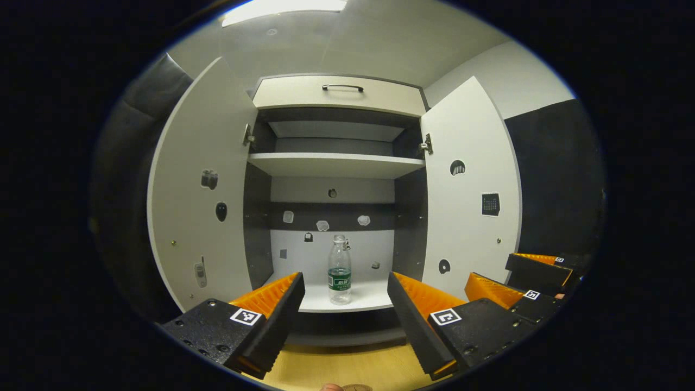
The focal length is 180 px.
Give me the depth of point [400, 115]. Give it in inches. That's 16.8 inches.
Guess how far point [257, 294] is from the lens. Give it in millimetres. Looks like 93 millimetres.
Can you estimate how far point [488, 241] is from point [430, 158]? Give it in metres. The distance is about 0.276 metres.
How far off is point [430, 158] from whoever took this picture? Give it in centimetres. Around 39.9 centimetres.
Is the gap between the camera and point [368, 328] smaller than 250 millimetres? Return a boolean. false
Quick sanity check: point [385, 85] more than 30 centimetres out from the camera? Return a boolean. true
